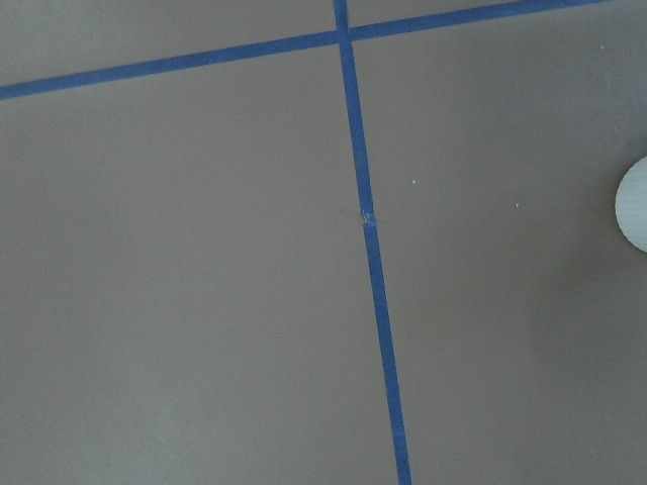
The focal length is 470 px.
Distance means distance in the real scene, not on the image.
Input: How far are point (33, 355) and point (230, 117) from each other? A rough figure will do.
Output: 25 cm
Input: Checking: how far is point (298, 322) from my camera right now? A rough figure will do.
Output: 36 cm
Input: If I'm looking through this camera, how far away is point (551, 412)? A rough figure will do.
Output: 36 cm
